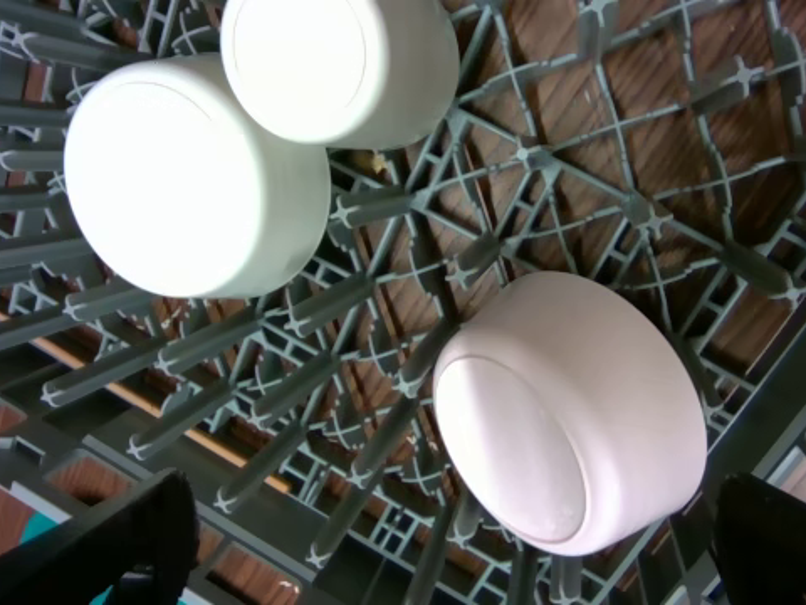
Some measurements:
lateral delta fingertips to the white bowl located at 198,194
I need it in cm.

10.5 centimeters to the left

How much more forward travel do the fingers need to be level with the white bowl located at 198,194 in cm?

14.7 centimeters

